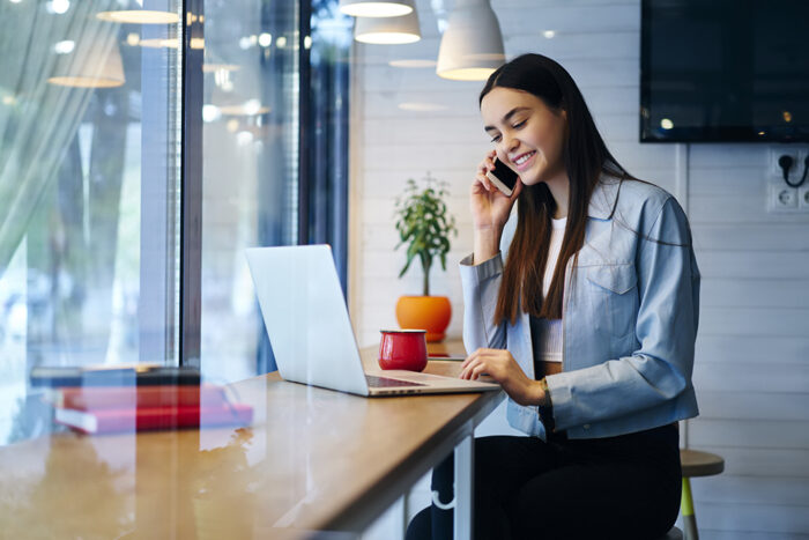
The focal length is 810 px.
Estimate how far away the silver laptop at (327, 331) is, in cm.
123.2
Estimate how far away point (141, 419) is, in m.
0.861
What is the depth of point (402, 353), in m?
1.435
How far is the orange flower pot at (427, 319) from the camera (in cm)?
252.3
